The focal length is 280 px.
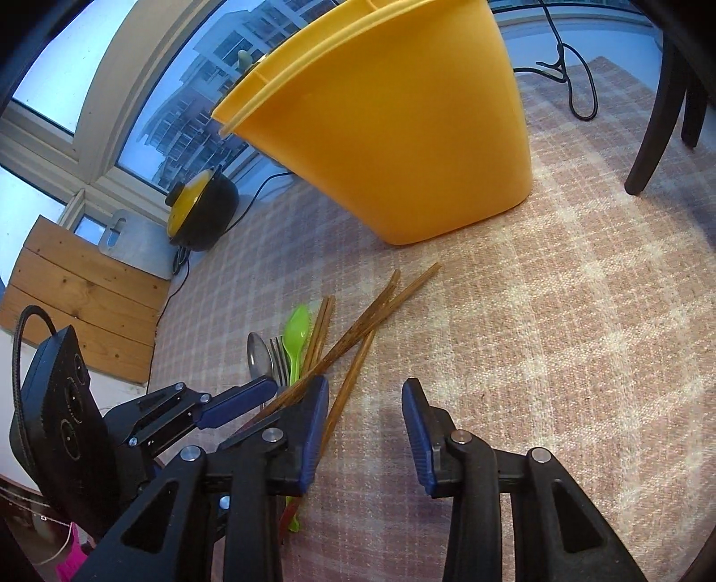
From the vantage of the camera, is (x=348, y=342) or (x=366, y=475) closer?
(x=366, y=475)

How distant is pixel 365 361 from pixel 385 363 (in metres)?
0.015

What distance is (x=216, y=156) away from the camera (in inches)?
20.09

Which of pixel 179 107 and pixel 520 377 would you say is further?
pixel 179 107

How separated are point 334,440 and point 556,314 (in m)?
0.150

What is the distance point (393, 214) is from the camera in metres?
0.149

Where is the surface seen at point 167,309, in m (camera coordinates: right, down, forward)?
(-0.434, -0.005, 0.510)

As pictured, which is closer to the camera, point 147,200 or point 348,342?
point 348,342

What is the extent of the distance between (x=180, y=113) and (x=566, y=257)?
0.684 meters

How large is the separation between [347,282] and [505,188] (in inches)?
5.00

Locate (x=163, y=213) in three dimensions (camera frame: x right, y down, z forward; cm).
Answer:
(-53.5, -26.5, 57.0)

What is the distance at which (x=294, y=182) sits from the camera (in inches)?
12.59

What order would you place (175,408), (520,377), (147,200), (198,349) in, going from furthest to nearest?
(147,200) > (198,349) > (175,408) > (520,377)

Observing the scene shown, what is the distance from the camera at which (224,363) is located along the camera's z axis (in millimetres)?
274

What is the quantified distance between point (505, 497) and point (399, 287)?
5.45 inches

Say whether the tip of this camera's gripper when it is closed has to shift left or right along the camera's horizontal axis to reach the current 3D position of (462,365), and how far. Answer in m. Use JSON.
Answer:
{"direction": "right", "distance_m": 0.052}

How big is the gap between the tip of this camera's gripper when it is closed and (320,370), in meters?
0.063

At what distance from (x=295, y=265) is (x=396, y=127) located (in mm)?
178

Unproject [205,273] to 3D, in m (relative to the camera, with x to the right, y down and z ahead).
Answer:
(-0.259, -0.063, 0.404)

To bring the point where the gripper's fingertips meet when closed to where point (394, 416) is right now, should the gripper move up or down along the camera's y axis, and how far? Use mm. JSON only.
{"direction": "down", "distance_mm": 23}

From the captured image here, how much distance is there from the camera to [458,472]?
6.6 cm

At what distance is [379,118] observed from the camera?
88 millimetres

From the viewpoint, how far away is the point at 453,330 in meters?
0.145

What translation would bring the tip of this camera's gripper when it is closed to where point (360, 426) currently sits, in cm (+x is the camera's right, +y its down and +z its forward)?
(-0.1, 3.4, 2.9)

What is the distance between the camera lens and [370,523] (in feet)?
0.423

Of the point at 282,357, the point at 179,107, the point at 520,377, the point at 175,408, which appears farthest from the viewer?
the point at 179,107

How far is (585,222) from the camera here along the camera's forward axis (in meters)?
0.113
